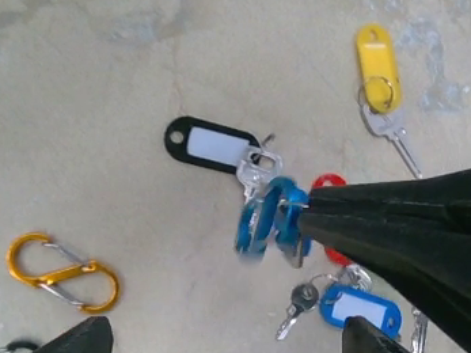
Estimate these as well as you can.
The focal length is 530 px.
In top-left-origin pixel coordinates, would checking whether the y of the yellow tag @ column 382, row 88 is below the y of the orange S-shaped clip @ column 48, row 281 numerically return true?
yes

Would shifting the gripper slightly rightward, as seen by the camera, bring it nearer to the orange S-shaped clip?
no

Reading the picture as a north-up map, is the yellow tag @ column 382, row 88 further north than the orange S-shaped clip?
yes

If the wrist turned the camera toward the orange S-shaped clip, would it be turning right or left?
left

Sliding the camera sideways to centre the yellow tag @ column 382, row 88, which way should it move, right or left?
right

